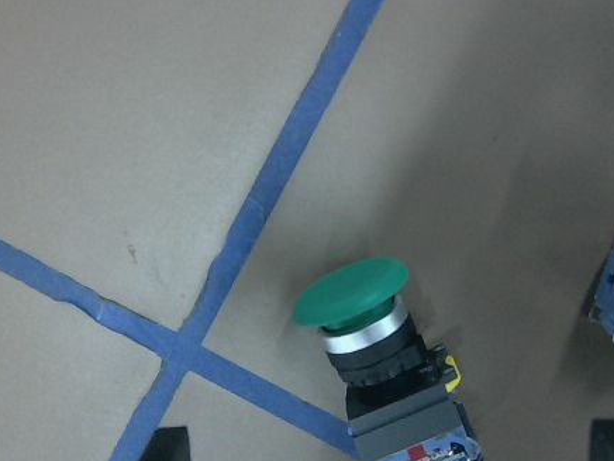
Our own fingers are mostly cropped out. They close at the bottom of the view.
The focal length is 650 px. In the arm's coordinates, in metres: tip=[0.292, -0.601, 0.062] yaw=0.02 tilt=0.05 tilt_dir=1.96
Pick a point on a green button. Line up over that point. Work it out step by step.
Green button: pixel (373, 329)
Where the gripper would land: (377, 384)
Error right in the image ≈ -0.001 m
Error up in the image ≈ 0.017 m
Image right, in the arm's axes = (cos(yaw), sin(yaw)) = (cos(0.02), sin(0.02)) = (1.000, 0.020)
Image up, in the arm's axes = (-sin(yaw), cos(yaw)) = (-0.020, 1.000)
Move = error right * image right + error up * image up = -0.001 * (1.000, 0.020) + 0.017 * (-0.020, 1.000) = (-0.001, 0.017) m
New position = tip + move = (0.292, -0.601) + (-0.001, 0.017) = (0.291, -0.584) m
Length of the move = sqrt((-0.001)^2 + 0.017^2) = 0.017 m
Lined up to begin with (within 0.02 m)? 0.017 < 0.02, so yes
